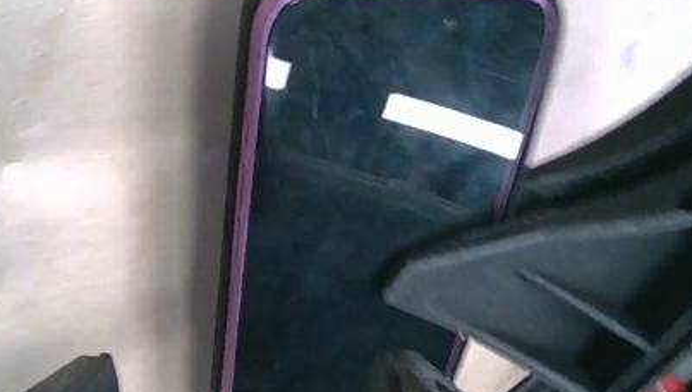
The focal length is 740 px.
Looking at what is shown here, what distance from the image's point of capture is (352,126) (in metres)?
0.171

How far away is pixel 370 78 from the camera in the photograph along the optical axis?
0.167 metres

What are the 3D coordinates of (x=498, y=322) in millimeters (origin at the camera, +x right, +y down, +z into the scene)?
(43, 36, 212)

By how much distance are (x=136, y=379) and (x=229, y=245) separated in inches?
2.27

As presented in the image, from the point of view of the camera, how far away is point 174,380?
0.716 feet

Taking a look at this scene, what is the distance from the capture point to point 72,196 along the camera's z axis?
0.163m

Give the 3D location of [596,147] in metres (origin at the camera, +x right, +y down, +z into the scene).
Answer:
(0.072, -0.014, 0.222)

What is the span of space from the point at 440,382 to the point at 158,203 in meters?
0.094

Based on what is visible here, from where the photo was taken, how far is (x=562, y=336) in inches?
8.66

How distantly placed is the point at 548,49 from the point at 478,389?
34.1 centimetres

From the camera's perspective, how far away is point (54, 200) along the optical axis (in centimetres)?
16.0

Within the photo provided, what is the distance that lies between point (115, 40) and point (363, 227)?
0.074 metres

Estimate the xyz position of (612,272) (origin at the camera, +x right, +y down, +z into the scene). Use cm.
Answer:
(7.3, 2.1, 20.9)

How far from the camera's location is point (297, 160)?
170 millimetres

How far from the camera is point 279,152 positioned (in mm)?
167

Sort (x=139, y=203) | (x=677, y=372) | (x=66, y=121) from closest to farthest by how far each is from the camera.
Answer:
1. (x=66, y=121)
2. (x=139, y=203)
3. (x=677, y=372)

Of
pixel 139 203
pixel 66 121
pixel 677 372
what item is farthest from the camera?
pixel 677 372

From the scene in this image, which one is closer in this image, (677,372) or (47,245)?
(47,245)

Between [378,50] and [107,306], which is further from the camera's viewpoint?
[107,306]

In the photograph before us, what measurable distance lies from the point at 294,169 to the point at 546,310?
0.090 metres

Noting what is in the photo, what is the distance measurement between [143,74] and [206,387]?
4.38 inches

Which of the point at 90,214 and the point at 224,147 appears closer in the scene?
the point at 90,214

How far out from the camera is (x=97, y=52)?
155 millimetres
